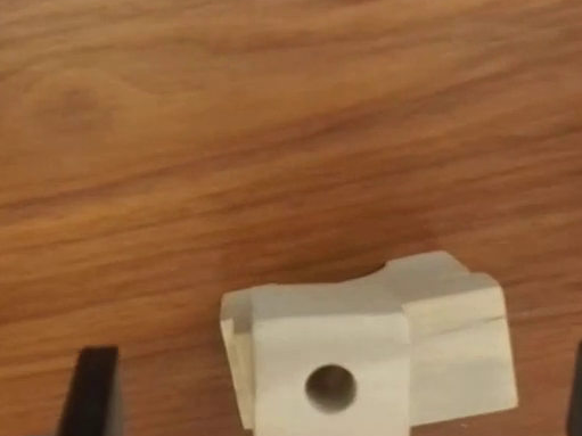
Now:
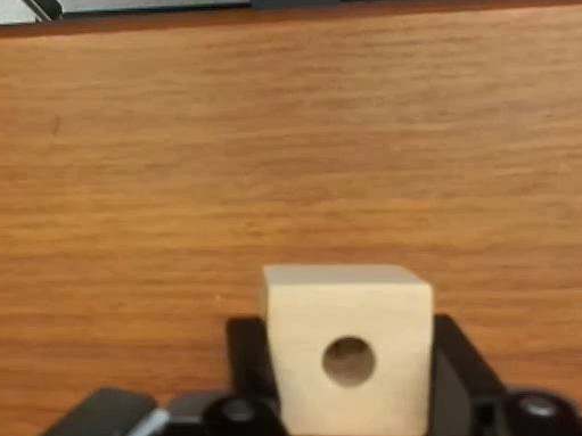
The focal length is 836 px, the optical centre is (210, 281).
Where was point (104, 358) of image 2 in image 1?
out of view
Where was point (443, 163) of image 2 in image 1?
out of view
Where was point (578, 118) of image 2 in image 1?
out of view
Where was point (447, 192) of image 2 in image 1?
out of view
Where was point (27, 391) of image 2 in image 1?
[66, 35]
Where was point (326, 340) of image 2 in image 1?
moved
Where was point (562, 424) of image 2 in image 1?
on the gripper
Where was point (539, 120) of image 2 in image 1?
out of view
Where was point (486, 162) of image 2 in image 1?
out of view
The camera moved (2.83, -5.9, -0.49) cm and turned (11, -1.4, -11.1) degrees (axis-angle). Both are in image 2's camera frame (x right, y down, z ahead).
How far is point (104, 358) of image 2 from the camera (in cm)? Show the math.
In image 1: out of view, so can't triangulate
Depth ≈ 23.5 cm
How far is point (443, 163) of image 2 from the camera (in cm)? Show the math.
In image 1: out of view, so can't triangulate
Depth ≈ 22.5 cm
